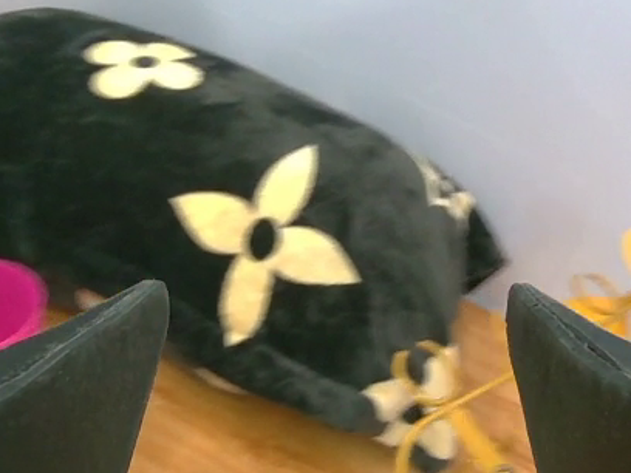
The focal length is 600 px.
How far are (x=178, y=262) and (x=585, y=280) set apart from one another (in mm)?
517

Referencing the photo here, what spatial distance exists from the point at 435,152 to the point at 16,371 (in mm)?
681

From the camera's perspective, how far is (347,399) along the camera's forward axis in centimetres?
48.9

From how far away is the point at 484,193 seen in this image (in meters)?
0.738

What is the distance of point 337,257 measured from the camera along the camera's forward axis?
508 mm

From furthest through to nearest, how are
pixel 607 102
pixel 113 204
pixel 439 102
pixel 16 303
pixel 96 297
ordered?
1. pixel 439 102
2. pixel 607 102
3. pixel 96 297
4. pixel 113 204
5. pixel 16 303

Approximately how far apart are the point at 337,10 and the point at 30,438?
660 mm

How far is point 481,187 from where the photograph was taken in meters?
0.734

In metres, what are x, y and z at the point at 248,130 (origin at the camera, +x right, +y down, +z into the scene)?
(-0.060, -0.095, 0.545)

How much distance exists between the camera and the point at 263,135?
1.791 feet

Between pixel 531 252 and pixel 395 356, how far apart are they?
13.31 inches

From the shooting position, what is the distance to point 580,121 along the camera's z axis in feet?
2.105

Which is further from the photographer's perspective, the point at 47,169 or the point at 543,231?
the point at 543,231

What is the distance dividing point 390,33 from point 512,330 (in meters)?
0.588

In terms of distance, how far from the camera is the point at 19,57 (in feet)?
1.851

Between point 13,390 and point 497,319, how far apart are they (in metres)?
0.794

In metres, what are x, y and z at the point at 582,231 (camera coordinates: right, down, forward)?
(0.327, -0.006, 0.713)

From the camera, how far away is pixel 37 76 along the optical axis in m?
0.548

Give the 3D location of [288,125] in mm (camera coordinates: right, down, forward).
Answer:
(-24, -103, 562)

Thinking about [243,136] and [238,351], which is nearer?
[238,351]

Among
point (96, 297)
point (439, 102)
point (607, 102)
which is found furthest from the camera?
point (439, 102)

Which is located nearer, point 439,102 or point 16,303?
point 16,303

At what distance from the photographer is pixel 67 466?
103mm
